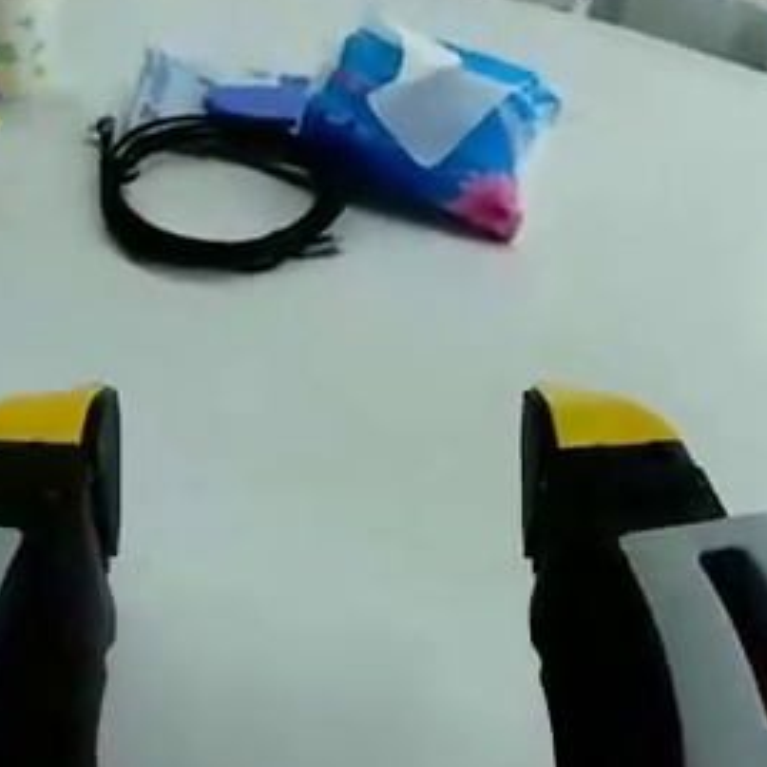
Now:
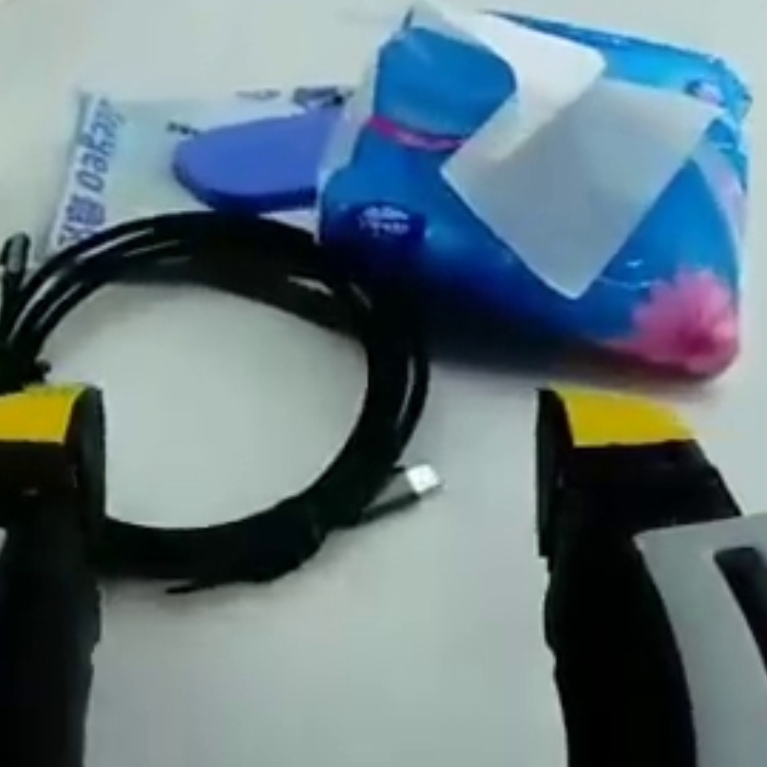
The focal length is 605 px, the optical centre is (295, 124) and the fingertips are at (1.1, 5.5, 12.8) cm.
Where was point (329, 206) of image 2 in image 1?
[308, 109]
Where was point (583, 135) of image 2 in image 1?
[441, 89]
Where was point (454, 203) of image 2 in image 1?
[371, 116]
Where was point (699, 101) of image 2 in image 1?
[511, 86]
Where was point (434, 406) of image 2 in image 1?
[347, 221]
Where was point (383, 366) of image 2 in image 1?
[322, 201]
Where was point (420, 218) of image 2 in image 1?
[353, 121]
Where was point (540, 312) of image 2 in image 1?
[409, 176]
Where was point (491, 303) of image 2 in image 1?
[384, 166]
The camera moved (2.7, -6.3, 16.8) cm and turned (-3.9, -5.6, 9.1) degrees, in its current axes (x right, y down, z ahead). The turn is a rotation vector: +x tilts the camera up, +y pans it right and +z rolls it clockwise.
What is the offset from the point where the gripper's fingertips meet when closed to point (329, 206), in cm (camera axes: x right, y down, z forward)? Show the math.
In image 1: (308, 109)
Lens distortion: small
Corrected for the turn = (308, 109) rotated by (3.9, 5.6, -9.1) degrees = (362, 61)
Shift in y = 61 - 206 = -145 px
Pixels from centre = 61 - 124 = -63 px
Depth = (focal length · move down - pixels from centre · move ahead) / shift = (605 · (-6.3) - (-63) · 16.8) / (-145) = (-3811.5 - (-1058.4)) / (-145) = -2753.1 / (-145) = 19.0 cm
Right of the camera = (x - centre x) · depth / focal length = (329 - 295) · 19.0 / 605 = 1.1 cm
Down from the camera = (y - centre y) · depth / focal length = (206 - 124) · 19.0 / 605 = 2.6 cm
From the fingertips = (right, down, depth) - fingertips = (1.1, 2.6, 19.0) - (1.1, 5.5, 12.8) = (0.0, -2.9, 6.2) cm
Between the fingers? no
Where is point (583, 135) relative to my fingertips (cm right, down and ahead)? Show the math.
In image 1: (441, 89)
Lens distortion: significant, but it mostly cancels in the depth
Corrected for the turn = (441, 89) rotated by (3.9, 5.6, -9.1) degrees = (495, 18)
Shift in y = 18 - 135 = -117 px
Pixels from centre = 18 - 124 = -106 px
Depth = (focal length · move down - pixels from centre · move ahead) / shift = (605 · (-6.3) - (-106) · 16.8) / (-117) = (-3811.5 - (-1780.8)) / (-117) = -2030.7 / (-117) = 17.4 cm
Right of the camera ≈ 9.0 cm
Down from the camera ≈ 0.3 cm
From the fingertips = (right, down, depth) - fingertips = (9.0, 0.3, 17.4) - (1.1, 5.5, 12.8) = (7.9, -5.2, 4.6) cm
Between the fingers? no
